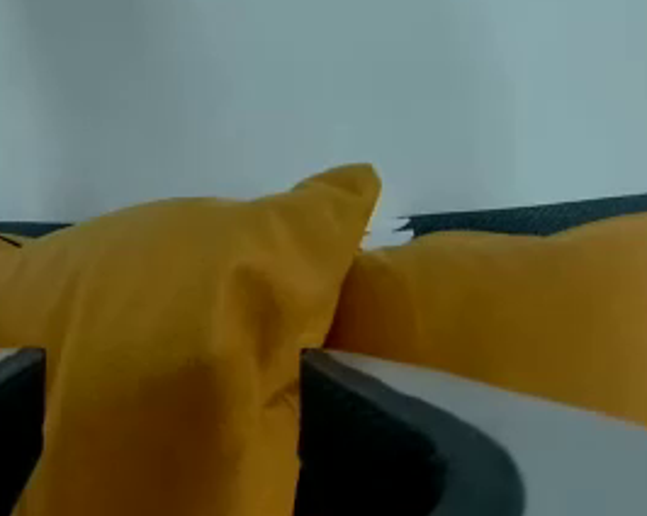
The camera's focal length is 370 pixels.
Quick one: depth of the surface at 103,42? about 9.2in
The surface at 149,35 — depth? about 9.2in
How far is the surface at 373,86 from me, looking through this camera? about 10.4in
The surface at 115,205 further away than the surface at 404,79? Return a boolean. true
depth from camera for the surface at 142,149 about 11.3in
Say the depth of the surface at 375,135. about 11.2in
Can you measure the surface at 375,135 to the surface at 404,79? about 1.8in
